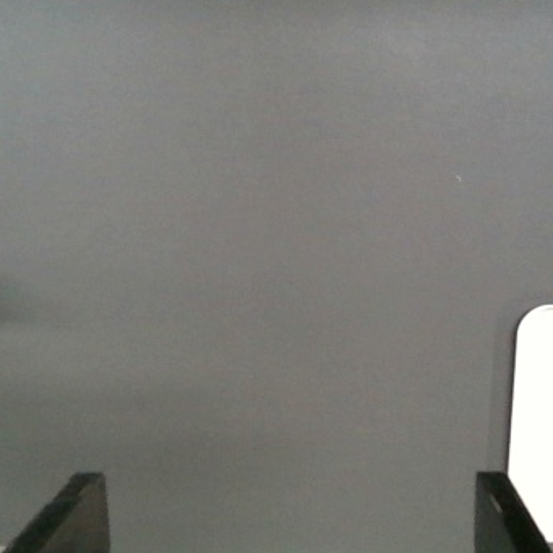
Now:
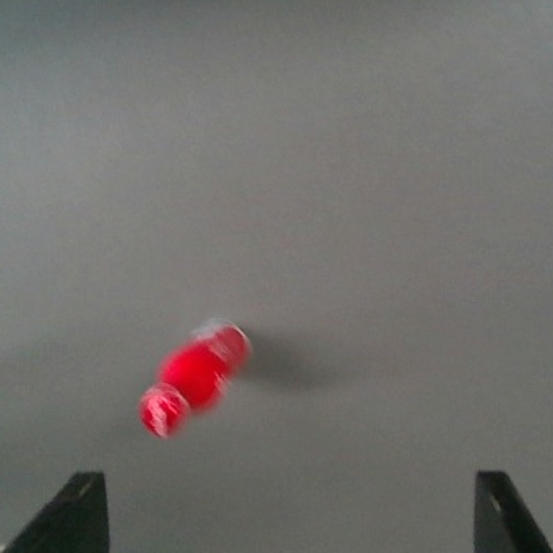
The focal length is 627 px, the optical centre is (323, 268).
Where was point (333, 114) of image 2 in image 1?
[53, 80]
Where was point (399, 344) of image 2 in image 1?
[65, 301]
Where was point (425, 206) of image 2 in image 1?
[115, 186]
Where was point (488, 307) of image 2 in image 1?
[150, 290]
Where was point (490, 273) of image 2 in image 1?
[158, 261]
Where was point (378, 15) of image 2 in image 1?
[113, 5]
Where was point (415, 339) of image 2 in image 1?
[80, 301]
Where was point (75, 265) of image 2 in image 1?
out of view
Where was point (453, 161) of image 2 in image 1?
[148, 153]
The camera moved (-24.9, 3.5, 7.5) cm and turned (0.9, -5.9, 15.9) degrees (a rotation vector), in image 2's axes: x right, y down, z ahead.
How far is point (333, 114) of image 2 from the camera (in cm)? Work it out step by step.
Match in image 1: (53, 80)
Lens distortion: small
With the camera's turn undone = (53, 80) rotated by (-0.9, 5.9, -15.9) degrees = (89, 167)
Disparity in x = 89 − 333 = -244 px
Pixels from centre = 89 − 323 = -234 px
Depth = (focal length × move right − pixels from centre × move ahead) ÷ disparity = (627 × (-24.9) − (-234) × 7.5) ÷ (-244) = (-15612.3 − (-1755)) ÷ (-244) = -13857.3 ÷ (-244) = 56.8 cm
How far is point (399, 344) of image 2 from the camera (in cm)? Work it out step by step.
Match in image 1: (65, 301)
Lens distortion: small
With the camera's turn undone = (65, 301) rotated by (-0.9, 5.9, -15.9) degrees = (156, 368)
Disparity in x = 156 − 399 = -243 px
Pixels from centre = 156 − 323 = -167 px
Depth = (focal length × move right − pixels from centre × move ahead) ÷ disparity = (627 × (-24.9) − (-167) × 7.5) ÷ (-243) = (-15612.3 − (-1252.5)) ÷ (-243) = -14359.8 ÷ (-243) = 59.1 cm
